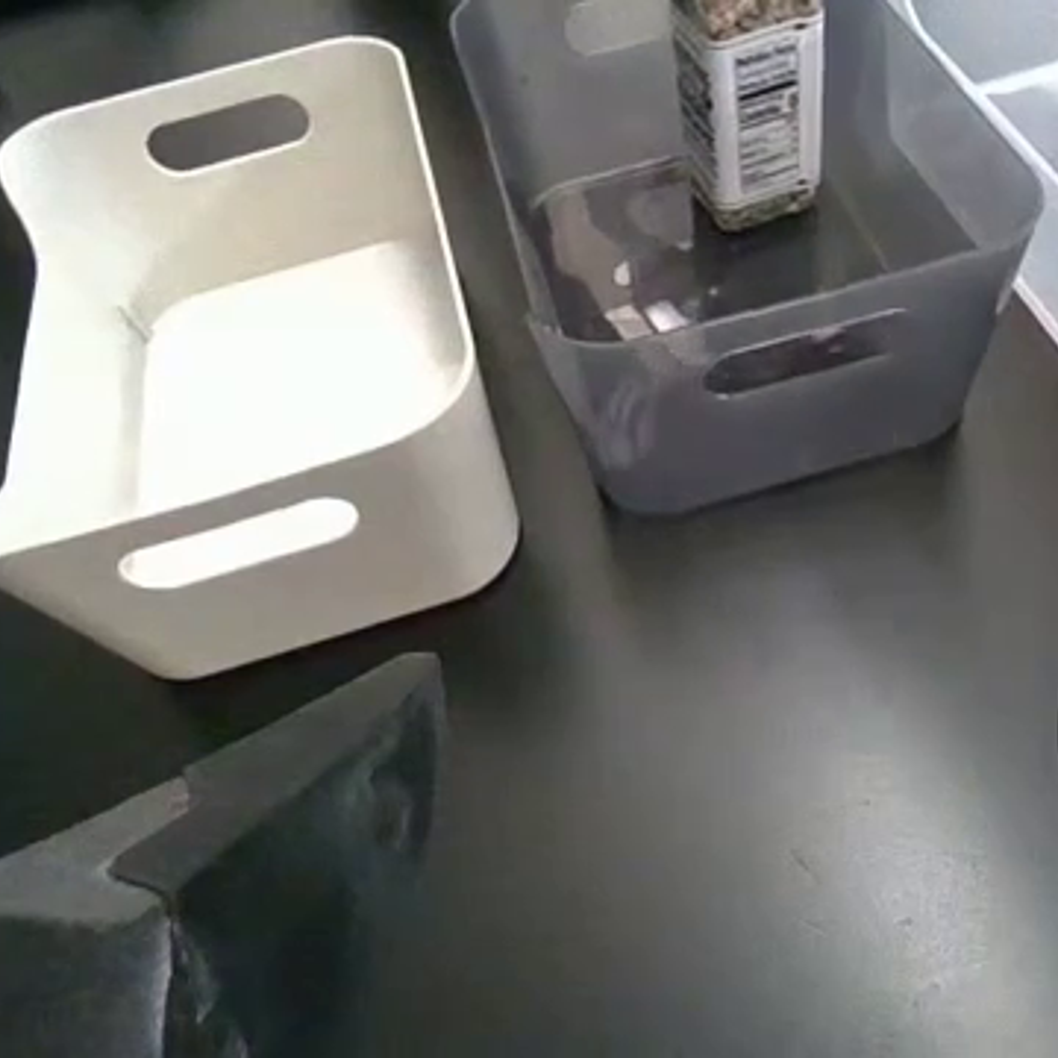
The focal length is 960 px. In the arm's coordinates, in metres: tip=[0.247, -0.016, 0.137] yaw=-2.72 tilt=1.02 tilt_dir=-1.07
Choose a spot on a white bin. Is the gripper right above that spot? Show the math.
White bin: pixel (251, 504)
Spot straight below the gripper: (795, 999)
Gap right in the picture ≈ -0.117 m
Gap up in the picture ≈ 0.090 m
Picture right, in the arm's axes = (cos(yaw), sin(yaw)) = (cos(-2.72), sin(-2.72)) = (-0.912, -0.409)
Picture up, in the arm's axes = (-sin(yaw), cos(yaw)) = (0.409, -0.912)
Move = gap right × picture right + gap up × picture up = -0.117 × (-0.912, -0.409) + 0.090 × (0.409, -0.912) = (0.144, -0.034) m
Goal = tip + move = (0.247, -0.016) + (0.144, -0.034) = (0.391, -0.050) m
Distance to move = √(0.144² + (-0.034)²) = 0.148 m
Lined up (within 0.02 m)? 0.148 ≥ 0.02, so no
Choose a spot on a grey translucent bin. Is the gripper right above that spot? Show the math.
Grey translucent bin: pixel (759, 354)
Spot straight below the gripper: (795, 999)
Gap right in the picture ≈ 0.002 m
Gap up in the picture ≈ 0.136 m
Picture right, in the arm's axes = (cos(yaw), sin(yaw)) = (cos(-2.72), sin(-2.72)) = (-0.912, -0.409)
Picture up, in the arm's axes = (-sin(yaw), cos(yaw)) = (0.409, -0.912)
Move = gap right × picture right + gap up × picture up = 0.002 × (-0.912, -0.409) + 0.136 × (0.409, -0.912) = (0.054, -0.125) m
Goal = tip + move = (0.247, -0.016) + (0.054, -0.125) = (0.301, -0.141) m
Distance to move = √(0.054² + (-0.125)²) = 0.136 m
Lined up (within 0.02 m)? 0.136 ≥ 0.02, so no
